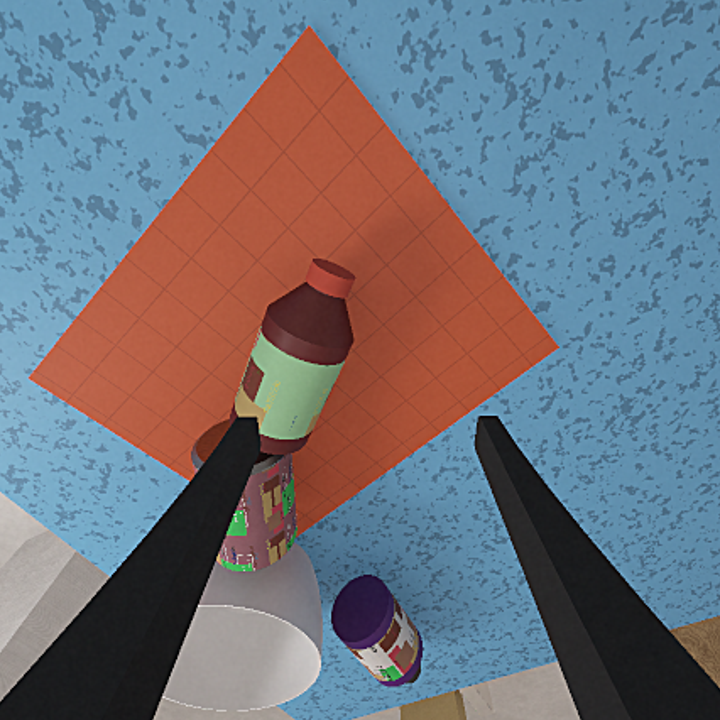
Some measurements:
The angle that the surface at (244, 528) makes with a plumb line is 82 degrees.
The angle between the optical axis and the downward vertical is 26 degrees.
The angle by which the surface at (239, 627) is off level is 72 degrees.
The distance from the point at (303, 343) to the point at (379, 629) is 318 mm.
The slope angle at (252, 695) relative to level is 88 degrees.
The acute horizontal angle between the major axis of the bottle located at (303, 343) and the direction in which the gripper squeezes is 66 degrees.
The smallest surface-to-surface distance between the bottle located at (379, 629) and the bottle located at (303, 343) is 220 mm.
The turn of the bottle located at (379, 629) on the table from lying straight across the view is 64 degrees.
